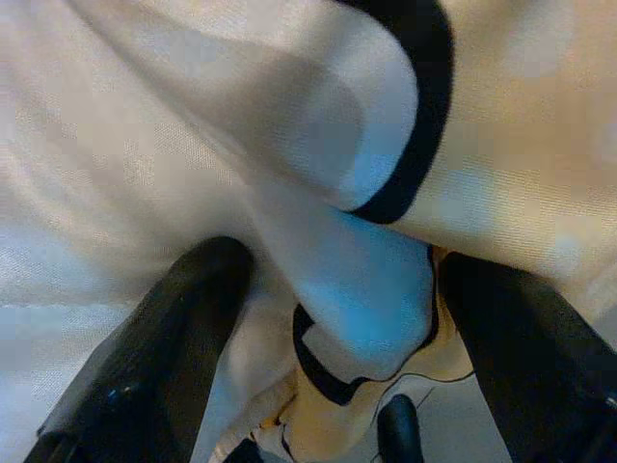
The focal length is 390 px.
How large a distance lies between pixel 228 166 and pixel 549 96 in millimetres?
60

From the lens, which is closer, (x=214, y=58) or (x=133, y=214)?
(x=214, y=58)

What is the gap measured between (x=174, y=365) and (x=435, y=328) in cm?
6.2

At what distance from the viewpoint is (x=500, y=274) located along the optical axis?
7.8 centimetres

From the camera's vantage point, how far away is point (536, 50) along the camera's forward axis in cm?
6.3

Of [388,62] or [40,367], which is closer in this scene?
[388,62]

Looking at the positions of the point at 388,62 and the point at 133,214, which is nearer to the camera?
the point at 388,62

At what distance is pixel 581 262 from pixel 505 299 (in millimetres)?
19

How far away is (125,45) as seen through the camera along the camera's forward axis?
0.062 metres

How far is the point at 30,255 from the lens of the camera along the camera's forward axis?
0.087 metres

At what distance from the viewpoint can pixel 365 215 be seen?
2.67 inches

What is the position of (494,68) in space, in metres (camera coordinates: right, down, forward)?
(0.028, -0.026, 0.061)

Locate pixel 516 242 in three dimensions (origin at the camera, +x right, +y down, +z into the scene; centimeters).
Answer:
(3.8, 0.2, 7.3)

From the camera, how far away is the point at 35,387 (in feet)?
0.308

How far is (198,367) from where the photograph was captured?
0.075 metres

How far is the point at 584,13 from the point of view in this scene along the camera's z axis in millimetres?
63

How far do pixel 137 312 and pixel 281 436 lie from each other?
8.9 centimetres

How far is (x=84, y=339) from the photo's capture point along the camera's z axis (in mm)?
95

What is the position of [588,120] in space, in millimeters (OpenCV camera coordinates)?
(49, -20, 70)

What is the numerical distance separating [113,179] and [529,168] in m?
0.084
